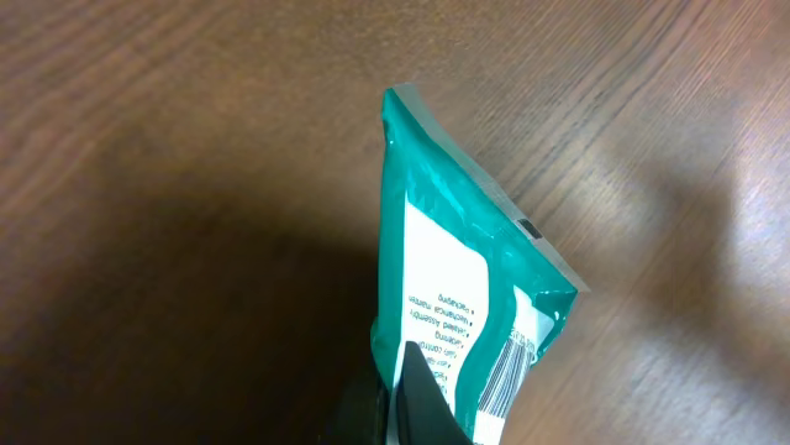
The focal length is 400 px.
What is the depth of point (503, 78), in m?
0.198
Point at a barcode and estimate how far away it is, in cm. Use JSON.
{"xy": [511, 368], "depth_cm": 14.2}
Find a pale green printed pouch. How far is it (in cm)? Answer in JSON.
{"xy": [482, 286], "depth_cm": 12.1}
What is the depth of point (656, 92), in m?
0.223
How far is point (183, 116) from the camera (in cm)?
16.1
